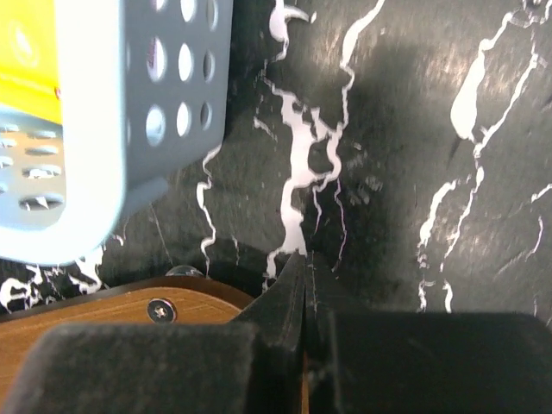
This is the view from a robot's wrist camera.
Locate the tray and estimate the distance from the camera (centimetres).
(108, 310), 15.9 cm
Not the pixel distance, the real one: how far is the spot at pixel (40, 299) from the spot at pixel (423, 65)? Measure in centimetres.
20.6 cm
